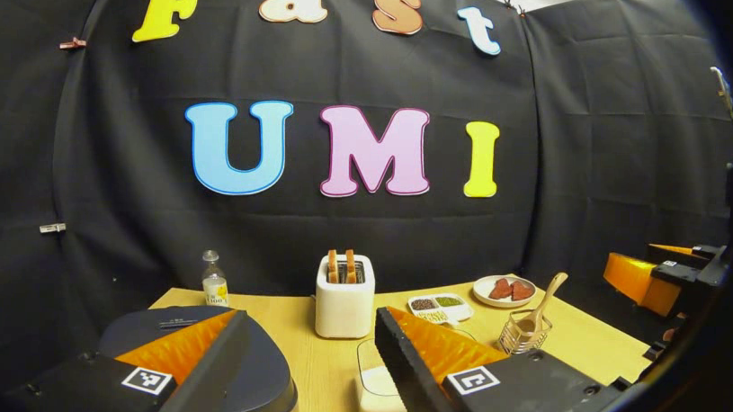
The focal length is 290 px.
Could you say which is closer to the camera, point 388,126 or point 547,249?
point 388,126

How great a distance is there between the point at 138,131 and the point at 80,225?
0.420 metres

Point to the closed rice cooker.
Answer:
(241, 382)

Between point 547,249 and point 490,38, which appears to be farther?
point 547,249

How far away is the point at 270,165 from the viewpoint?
0.732 metres

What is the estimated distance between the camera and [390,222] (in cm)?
81.1

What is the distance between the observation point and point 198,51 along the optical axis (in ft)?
2.072

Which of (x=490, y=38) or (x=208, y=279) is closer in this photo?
(x=208, y=279)

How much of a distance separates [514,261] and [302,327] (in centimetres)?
79.3

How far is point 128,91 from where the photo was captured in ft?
1.925

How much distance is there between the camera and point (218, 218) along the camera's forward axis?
2.337 ft

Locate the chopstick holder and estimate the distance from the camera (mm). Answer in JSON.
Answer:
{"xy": [525, 333], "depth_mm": 417}

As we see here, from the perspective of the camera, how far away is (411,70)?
77.1cm

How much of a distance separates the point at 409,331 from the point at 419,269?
0.763 m

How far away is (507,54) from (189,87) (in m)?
1.138

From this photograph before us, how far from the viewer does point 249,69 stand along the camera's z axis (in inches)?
26.91

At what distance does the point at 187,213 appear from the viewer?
0.689 m

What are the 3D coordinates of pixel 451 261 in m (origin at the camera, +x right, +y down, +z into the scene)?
(0.277, 0.202, 0.881)

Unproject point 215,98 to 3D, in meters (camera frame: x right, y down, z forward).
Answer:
(-0.417, -0.342, 0.672)
